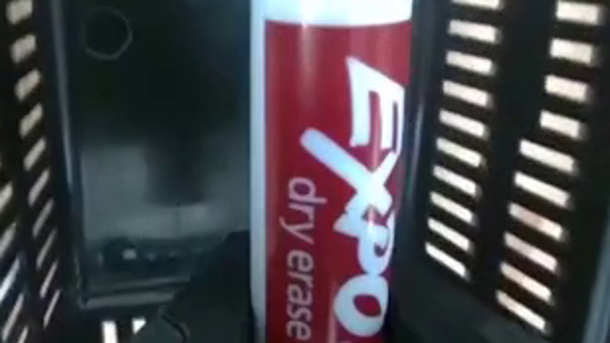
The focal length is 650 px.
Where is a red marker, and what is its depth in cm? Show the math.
Position in the image: (335, 80)
Endpoints: (252, 137), (401, 139)
Apparent size = √((401 - 252)² + (139 - 137)²) = 149 px
Physical size ≈ 1.6 cm
Distance = focal length × physical size / apparent size = 650 × 1.6 / 149 = 7.0 cm
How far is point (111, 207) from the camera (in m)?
0.147
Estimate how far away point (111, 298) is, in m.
0.148
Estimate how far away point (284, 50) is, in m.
0.064
